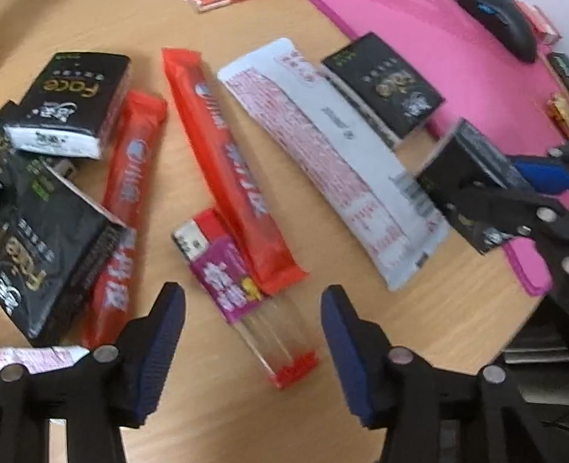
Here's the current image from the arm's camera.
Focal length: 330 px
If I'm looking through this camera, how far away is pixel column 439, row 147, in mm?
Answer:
139 mm
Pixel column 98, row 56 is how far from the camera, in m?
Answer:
0.133 m
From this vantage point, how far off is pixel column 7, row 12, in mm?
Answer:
154 mm
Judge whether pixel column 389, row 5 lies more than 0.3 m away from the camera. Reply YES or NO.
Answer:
NO
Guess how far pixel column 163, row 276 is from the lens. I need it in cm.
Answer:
13.6 cm
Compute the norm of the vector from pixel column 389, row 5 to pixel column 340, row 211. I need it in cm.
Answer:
19.5 cm
